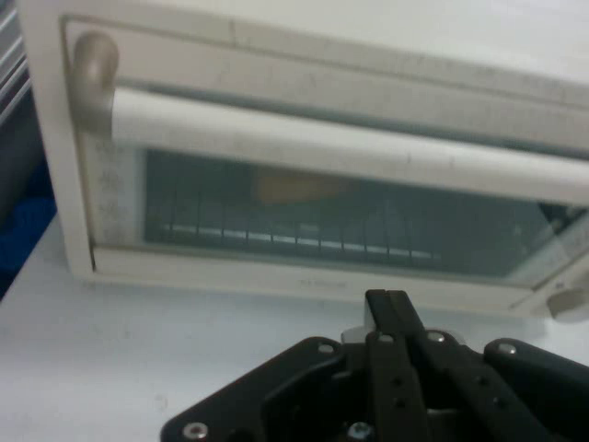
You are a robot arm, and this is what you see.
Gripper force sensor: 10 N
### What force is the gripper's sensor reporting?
10 N

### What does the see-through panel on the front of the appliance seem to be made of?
Glass

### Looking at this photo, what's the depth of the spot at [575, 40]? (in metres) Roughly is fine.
About 0.32 metres.

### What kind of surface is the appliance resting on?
It is resting on a plain white surface.

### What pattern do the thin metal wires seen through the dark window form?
Evenly spaced parallel bars

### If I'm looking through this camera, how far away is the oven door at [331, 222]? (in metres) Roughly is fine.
About 0.47 metres.

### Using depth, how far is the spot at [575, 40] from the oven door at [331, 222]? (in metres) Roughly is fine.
About 0.22 metres.

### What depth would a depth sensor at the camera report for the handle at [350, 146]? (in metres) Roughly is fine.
About 0.28 metres.

